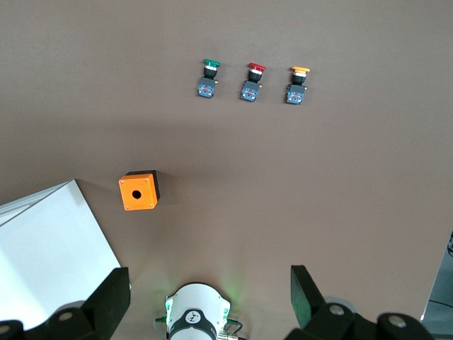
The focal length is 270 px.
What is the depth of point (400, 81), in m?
0.61
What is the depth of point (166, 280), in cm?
78.7
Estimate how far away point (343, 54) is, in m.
0.60
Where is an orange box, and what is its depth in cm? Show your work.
Pixel: (139, 188)
Edges: (137, 171), (141, 209)
Apparent size = √((141 - 137)² + (209 - 171)²) = 38 px
True size ≈ 9.1 cm
Distance from the camera = focal length · true size / apparent size = 270 · 9.1 / 38 = 64.7 cm
